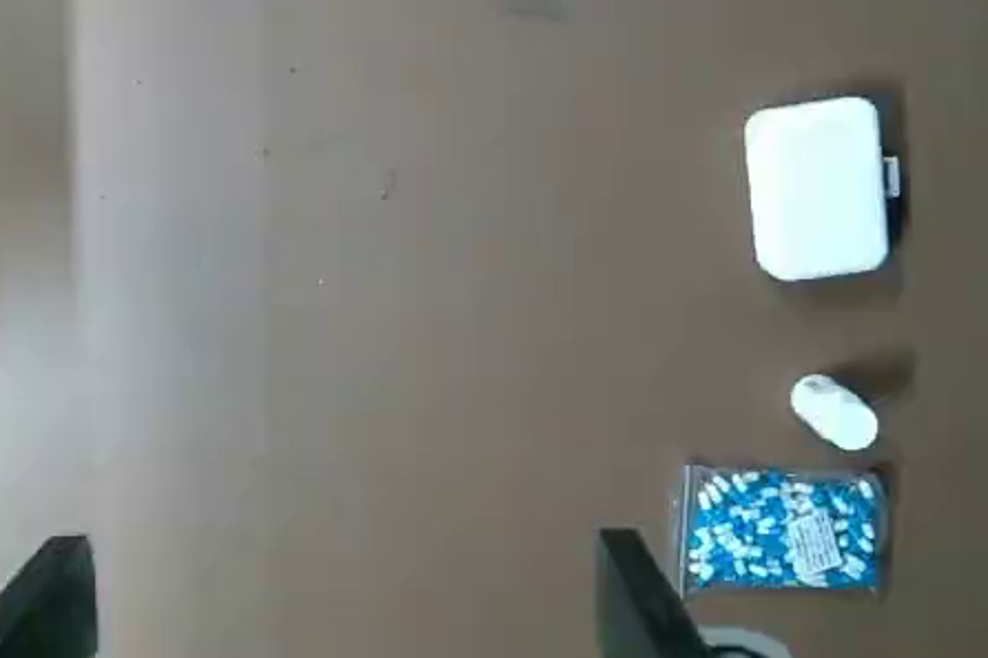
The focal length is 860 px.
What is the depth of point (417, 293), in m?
0.575
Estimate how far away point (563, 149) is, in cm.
55.7
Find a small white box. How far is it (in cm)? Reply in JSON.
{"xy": [811, 151], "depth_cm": 51.5}
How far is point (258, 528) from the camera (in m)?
0.604
